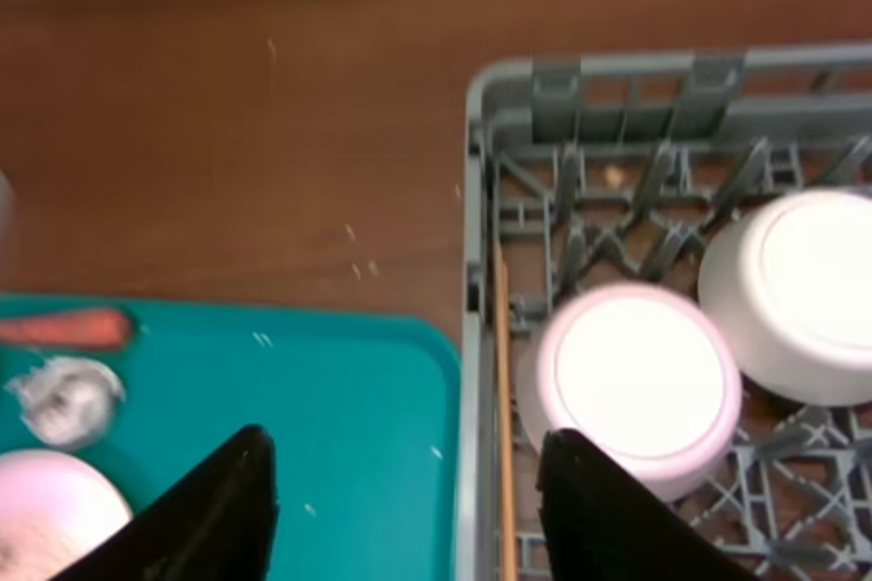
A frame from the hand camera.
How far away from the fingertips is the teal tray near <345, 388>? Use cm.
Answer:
33.8
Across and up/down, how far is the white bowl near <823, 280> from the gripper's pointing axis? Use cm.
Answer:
right by 20.9 / down by 8.0
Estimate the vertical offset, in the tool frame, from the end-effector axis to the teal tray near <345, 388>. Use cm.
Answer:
down by 20.0
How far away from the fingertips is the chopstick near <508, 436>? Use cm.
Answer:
29.2
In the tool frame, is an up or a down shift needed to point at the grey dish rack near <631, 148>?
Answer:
down
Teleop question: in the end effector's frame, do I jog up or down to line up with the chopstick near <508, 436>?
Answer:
down
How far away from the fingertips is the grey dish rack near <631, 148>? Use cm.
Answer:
39.7
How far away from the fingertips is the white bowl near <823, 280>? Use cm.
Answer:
30.2
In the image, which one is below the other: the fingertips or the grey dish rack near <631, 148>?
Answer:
the fingertips
